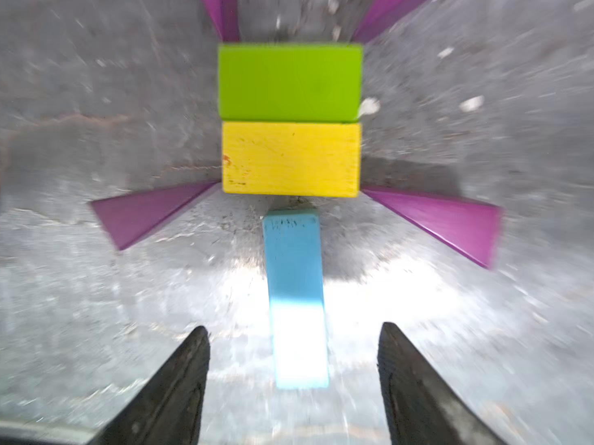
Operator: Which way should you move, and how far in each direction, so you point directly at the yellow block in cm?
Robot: left by 0.1 cm; up by 4.7 cm
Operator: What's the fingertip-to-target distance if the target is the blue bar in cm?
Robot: 4.4 cm
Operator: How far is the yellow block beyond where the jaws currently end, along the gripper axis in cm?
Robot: 4.9 cm
